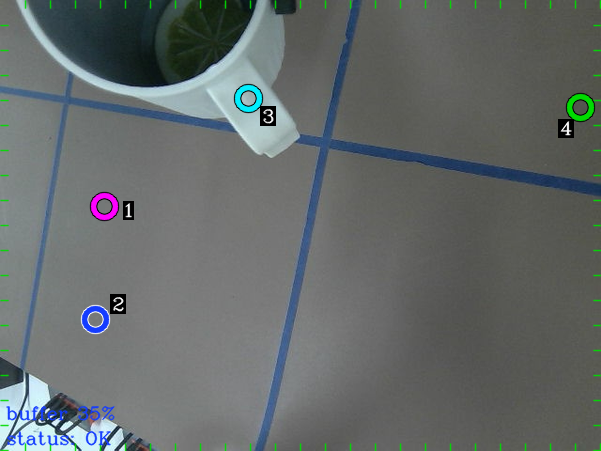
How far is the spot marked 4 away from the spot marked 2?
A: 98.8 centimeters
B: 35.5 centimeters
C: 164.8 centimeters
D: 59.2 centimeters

D

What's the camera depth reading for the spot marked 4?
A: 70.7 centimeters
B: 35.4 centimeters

B

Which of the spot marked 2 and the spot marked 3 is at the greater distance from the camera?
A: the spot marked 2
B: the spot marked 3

A

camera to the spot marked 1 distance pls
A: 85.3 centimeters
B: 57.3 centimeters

B

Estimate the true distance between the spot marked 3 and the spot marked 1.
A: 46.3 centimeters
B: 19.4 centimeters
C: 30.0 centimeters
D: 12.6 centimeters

A

